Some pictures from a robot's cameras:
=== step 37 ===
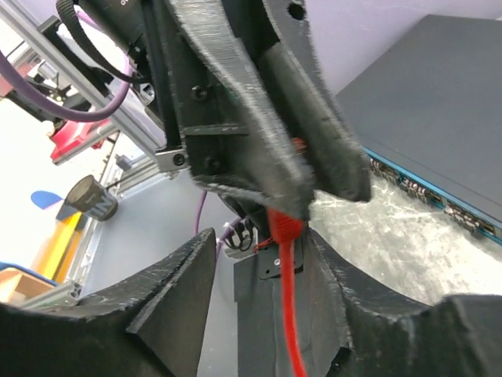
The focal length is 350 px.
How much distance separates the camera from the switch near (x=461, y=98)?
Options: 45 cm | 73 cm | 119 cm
45 cm
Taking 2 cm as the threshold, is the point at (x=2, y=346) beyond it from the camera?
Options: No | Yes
Yes
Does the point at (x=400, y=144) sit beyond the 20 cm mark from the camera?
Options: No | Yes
Yes
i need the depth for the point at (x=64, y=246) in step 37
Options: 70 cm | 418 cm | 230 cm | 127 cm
230 cm
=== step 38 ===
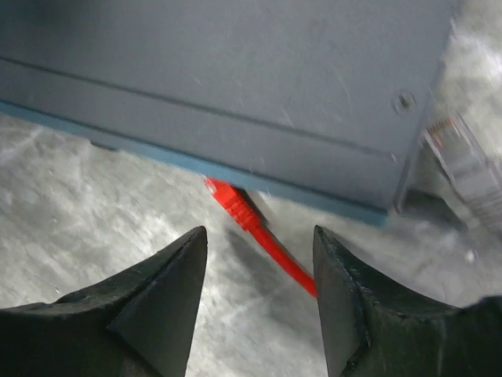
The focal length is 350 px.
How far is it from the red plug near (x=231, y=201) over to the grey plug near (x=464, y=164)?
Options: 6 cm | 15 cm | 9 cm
9 cm
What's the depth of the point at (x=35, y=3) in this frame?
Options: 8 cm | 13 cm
13 cm
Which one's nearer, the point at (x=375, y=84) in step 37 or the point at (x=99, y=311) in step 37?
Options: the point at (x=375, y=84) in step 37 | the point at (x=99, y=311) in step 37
the point at (x=99, y=311) in step 37
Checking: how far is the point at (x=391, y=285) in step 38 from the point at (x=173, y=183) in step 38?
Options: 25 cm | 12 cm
12 cm
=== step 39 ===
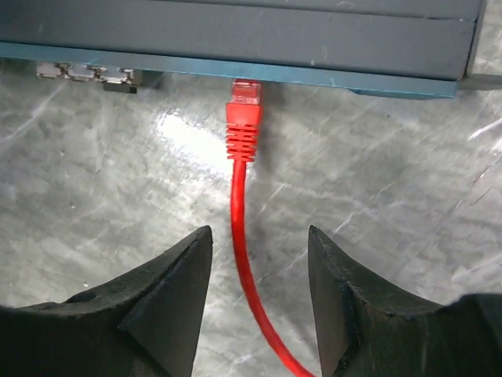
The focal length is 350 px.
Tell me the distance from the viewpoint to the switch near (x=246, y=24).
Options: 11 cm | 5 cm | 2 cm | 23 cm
11 cm
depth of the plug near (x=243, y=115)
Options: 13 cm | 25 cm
13 cm
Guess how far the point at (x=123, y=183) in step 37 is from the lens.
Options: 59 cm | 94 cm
94 cm
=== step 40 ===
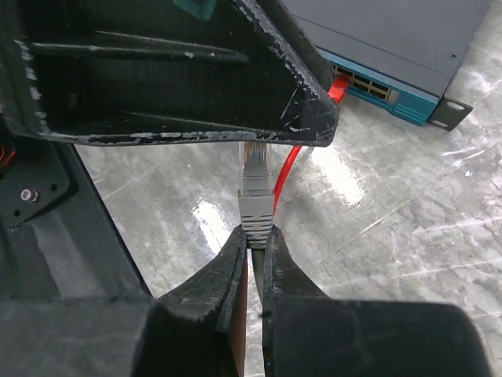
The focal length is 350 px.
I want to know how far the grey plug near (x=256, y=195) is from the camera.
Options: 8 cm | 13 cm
13 cm
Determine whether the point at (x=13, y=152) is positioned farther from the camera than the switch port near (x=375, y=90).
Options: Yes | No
Yes
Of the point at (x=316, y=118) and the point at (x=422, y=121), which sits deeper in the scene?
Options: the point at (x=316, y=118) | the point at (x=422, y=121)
the point at (x=422, y=121)
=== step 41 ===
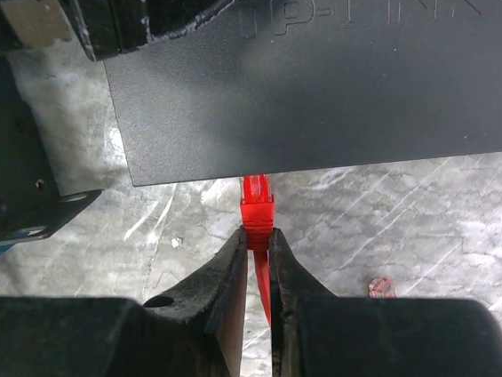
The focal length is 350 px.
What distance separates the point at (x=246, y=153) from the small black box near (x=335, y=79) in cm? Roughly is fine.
4 cm
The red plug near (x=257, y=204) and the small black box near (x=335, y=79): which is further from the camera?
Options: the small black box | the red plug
the red plug
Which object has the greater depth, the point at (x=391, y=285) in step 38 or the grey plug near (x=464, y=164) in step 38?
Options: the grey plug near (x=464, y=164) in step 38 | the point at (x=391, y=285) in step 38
the grey plug near (x=464, y=164) in step 38
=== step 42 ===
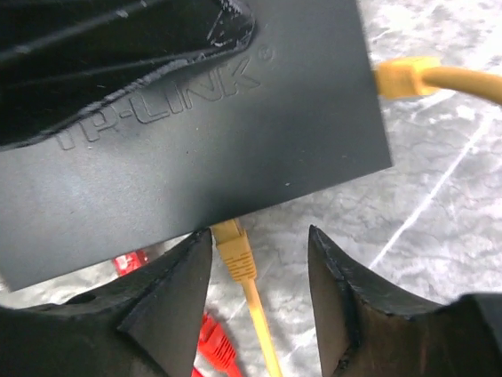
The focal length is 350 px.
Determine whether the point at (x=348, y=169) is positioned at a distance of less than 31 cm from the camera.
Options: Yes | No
Yes
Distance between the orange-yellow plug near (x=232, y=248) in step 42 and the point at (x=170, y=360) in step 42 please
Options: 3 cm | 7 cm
7 cm
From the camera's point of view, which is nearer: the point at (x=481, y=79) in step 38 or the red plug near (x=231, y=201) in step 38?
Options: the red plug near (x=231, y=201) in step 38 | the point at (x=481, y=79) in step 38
the point at (x=481, y=79) in step 38
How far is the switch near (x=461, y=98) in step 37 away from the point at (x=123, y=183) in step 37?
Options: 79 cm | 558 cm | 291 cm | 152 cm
79 cm
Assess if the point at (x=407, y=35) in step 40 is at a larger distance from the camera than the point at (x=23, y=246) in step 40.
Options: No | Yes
No
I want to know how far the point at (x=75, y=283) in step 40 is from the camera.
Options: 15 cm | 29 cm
29 cm
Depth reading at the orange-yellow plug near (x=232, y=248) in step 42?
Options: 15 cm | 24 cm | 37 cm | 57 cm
15 cm
